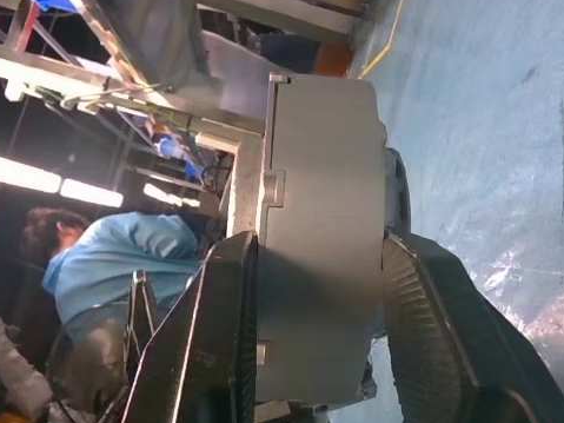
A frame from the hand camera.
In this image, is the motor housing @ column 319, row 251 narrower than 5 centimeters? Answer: yes
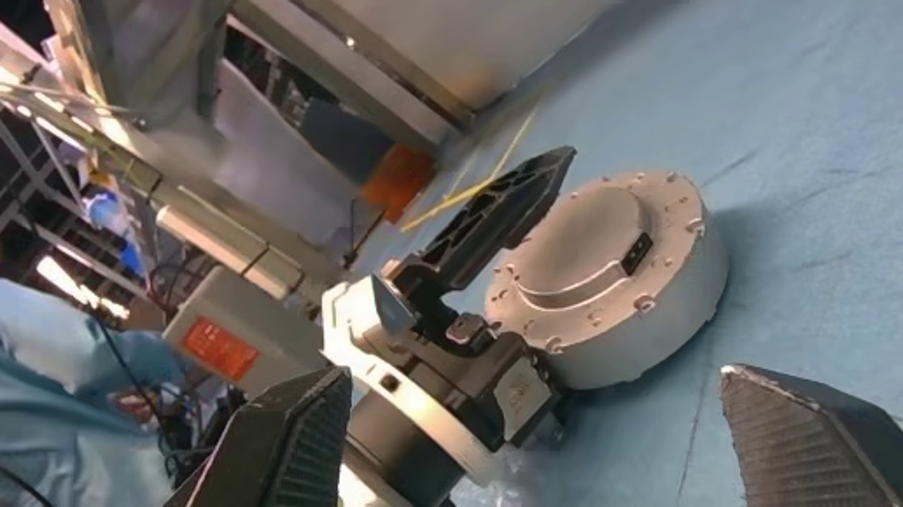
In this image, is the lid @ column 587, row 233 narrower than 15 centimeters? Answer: yes
